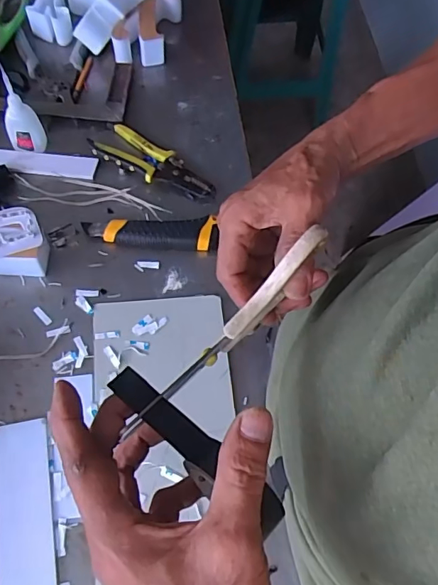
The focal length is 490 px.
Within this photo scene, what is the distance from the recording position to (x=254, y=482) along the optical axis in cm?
23.2

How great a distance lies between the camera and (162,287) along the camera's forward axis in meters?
0.55

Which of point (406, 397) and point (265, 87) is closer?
point (406, 397)

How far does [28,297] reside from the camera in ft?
1.74

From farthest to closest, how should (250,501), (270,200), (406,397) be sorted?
(270,200)
(406,397)
(250,501)

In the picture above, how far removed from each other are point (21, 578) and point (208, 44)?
73.2 centimetres

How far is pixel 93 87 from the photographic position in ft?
2.21

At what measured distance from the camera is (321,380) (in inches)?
12.17

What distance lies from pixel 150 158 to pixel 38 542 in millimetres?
442

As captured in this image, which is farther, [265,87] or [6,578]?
[265,87]

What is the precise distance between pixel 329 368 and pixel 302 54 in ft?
5.73

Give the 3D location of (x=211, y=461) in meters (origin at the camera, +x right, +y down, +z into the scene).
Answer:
(-0.004, 0.091, 0.263)

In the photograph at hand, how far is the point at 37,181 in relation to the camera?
59.3 cm

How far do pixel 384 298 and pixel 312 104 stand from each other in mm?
1486

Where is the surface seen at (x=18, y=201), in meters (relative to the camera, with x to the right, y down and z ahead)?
(-0.243, -0.110, 0.578)

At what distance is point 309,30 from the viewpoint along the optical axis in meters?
1.79

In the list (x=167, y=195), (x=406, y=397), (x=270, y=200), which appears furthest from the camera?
(x=167, y=195)

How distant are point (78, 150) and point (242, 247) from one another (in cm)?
37.8

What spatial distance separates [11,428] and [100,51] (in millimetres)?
514

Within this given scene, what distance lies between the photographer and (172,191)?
1.972 ft

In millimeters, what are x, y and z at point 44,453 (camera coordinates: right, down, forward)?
(-167, 153, 458)

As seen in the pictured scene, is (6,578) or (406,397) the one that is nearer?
(406,397)

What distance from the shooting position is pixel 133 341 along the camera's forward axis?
51.3 centimetres
